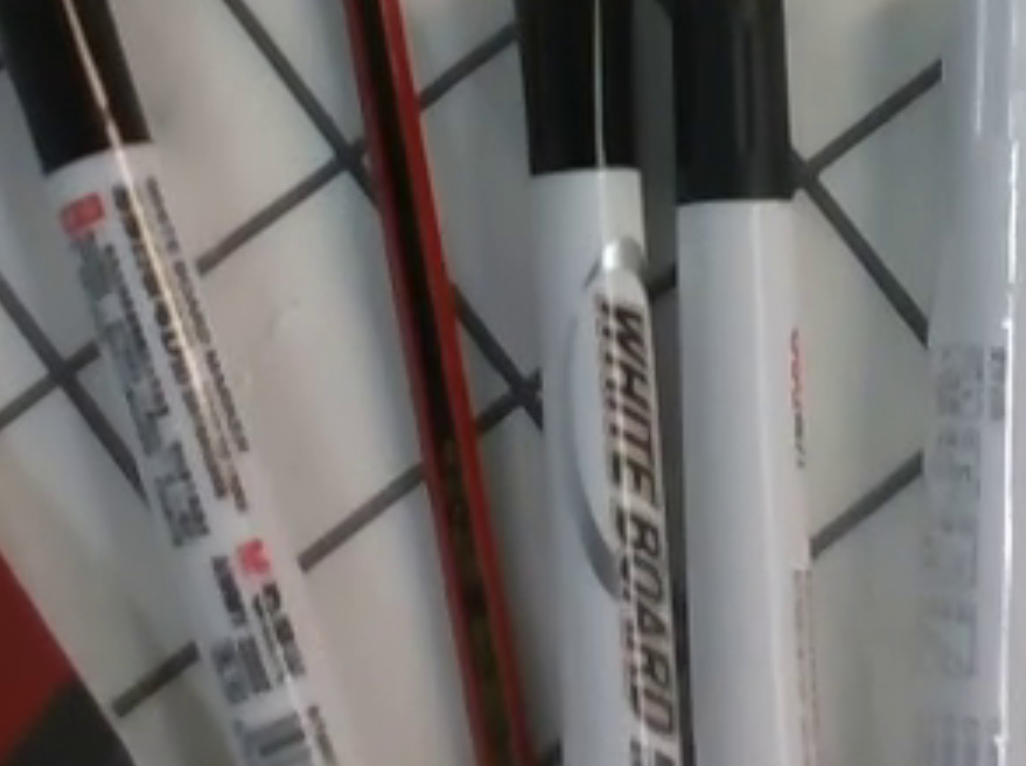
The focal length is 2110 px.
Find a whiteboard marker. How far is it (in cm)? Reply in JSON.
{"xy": [614, 417], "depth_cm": 26.8}
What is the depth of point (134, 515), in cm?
28.1
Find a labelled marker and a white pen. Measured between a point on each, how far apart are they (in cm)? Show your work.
Labelled marker: at (138, 274), depth: about 27.1 cm
White pen: at (982, 383), depth: about 26.7 cm
Offset in the image plane: about 10.8 cm
Depth offset = 27.1 - 26.7 = 0.4 cm
Straight-line distance = sqrt(offset in the image plane^2 + depth offset^2) = sqrt(10.8^2 + 0.4^2) = 10.8 cm
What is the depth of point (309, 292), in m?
0.284
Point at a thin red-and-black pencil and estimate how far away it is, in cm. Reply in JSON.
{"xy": [421, 383], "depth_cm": 27.8}
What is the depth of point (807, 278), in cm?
28.2
